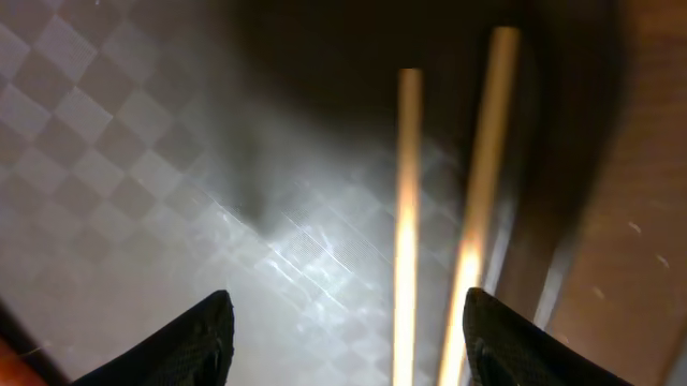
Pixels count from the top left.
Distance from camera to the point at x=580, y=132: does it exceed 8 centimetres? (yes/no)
Yes.

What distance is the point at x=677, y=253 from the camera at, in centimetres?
12.1 centimetres.

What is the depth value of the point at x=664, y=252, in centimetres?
12.1 centimetres.

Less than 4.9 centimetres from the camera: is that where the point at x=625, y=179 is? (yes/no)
No.

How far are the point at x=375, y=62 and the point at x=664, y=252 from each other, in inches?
4.8 inches.

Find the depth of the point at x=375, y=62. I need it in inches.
3.7 inches.

